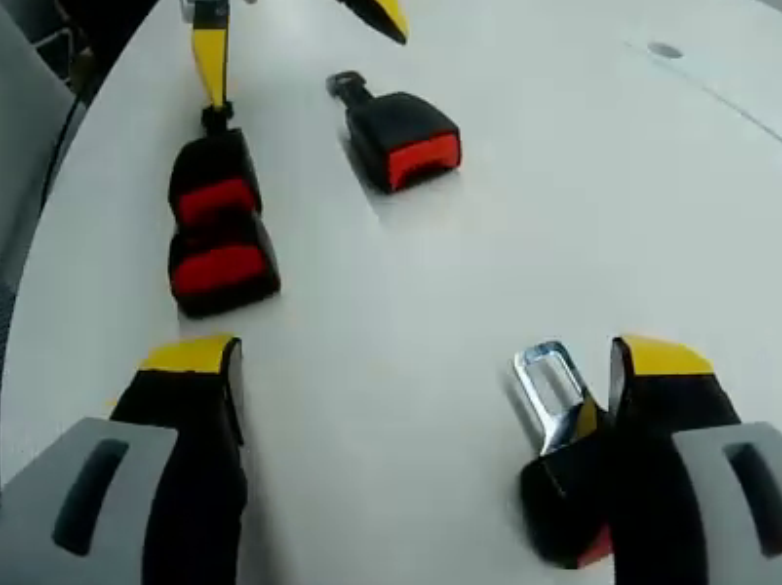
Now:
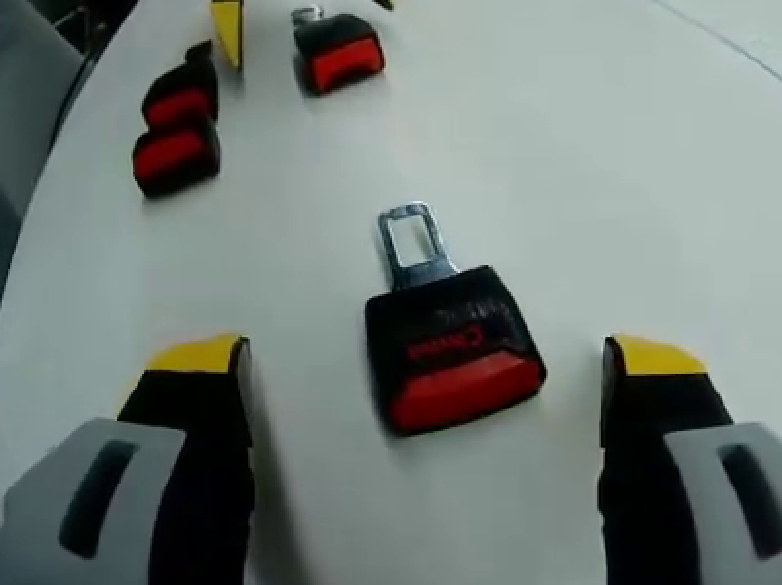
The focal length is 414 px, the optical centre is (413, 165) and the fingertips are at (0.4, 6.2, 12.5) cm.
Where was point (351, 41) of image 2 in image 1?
[427, 139]
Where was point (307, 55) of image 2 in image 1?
[365, 142]
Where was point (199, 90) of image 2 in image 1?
[240, 180]
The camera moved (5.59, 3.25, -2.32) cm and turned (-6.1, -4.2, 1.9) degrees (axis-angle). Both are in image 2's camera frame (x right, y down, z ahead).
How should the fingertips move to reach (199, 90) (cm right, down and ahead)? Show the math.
Same point in image 1: (240, 180)
Lens distortion: too large to triangulate
Depth ~ 23.8 cm
Right of the camera ~ -13.7 cm
Down from the camera ~ -4.8 cm
Offset = (right, down, depth) - fingertips = (-13.7, -4.8, 23.8) - (0.4, 6.2, 12.5) = (-14.1, -11.0, 11.3) cm
Between the fingers? no
